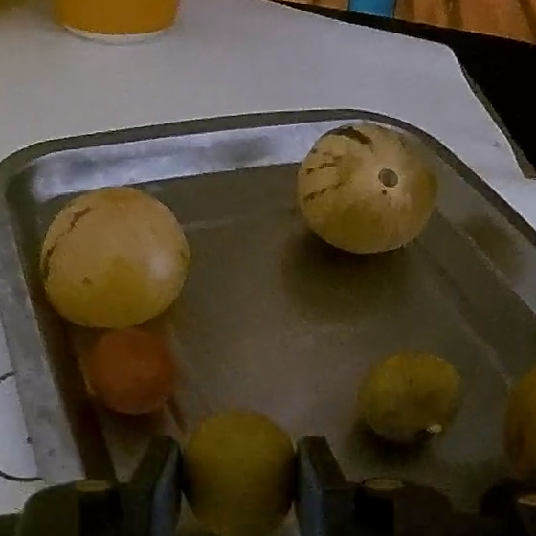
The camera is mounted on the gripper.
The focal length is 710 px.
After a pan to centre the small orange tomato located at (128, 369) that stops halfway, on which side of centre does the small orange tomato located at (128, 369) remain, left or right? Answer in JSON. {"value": "left"}
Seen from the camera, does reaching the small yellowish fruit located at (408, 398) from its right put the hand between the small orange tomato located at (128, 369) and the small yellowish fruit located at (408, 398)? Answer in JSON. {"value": "no"}
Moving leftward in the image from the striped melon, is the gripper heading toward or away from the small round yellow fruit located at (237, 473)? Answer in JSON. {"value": "away from"}
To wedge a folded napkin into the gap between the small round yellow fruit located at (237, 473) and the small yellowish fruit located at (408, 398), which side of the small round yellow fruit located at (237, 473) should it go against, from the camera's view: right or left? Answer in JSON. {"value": "right"}
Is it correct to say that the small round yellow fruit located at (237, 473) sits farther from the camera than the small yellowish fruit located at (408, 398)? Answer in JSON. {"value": "no"}
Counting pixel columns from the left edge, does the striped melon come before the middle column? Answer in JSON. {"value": "yes"}
